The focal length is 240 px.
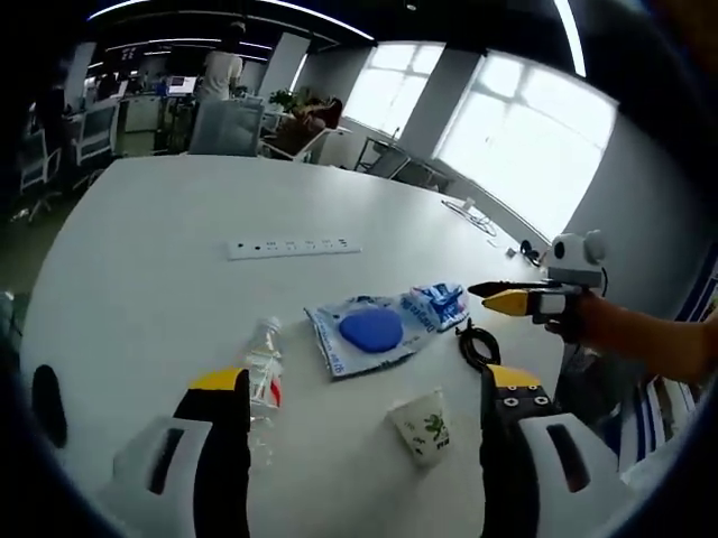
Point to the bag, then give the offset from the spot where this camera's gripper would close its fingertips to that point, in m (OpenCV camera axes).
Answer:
(376, 328), offset (0.020, 0.045, 0.235)

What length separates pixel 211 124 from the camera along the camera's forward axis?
103.5cm

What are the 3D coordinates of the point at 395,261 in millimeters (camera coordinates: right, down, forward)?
(73, -14, 568)

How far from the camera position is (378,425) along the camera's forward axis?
244 mm

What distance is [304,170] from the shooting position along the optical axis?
0.853m

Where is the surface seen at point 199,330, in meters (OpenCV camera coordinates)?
(-0.213, 0.081, 0.242)

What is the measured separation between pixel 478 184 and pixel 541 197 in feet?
2.452

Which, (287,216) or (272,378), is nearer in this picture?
(272,378)

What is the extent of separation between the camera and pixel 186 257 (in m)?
0.315

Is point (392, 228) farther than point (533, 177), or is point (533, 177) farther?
point (533, 177)

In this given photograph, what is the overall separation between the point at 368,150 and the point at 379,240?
2.922 m

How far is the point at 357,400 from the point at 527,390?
23.5 centimetres

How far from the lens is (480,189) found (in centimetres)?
226.2

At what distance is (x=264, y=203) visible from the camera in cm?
54.1

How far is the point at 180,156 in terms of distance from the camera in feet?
1.919

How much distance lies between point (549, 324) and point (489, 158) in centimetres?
254.8

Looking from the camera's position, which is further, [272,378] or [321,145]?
[321,145]

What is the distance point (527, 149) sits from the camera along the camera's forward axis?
1.796 meters
